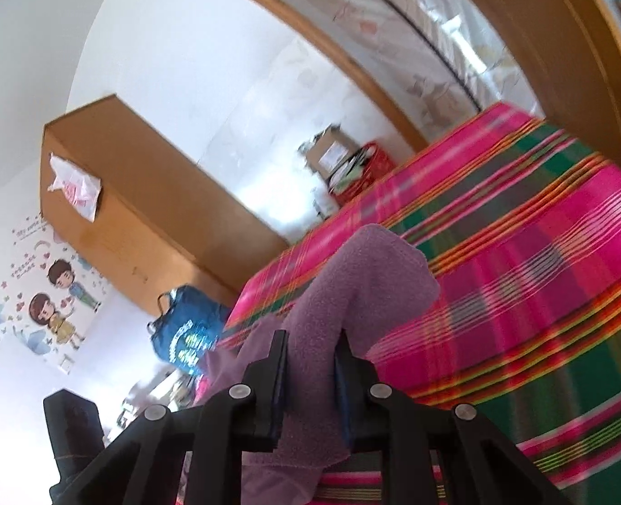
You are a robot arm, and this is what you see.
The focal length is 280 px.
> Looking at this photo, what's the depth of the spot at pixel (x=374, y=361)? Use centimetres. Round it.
24
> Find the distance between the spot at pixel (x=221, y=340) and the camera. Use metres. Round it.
0.61
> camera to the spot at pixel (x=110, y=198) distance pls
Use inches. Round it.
41
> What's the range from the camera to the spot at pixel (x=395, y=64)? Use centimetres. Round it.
118
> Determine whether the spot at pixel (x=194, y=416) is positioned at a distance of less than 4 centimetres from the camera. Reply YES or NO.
NO.
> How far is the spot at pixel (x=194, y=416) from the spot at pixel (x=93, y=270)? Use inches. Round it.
79
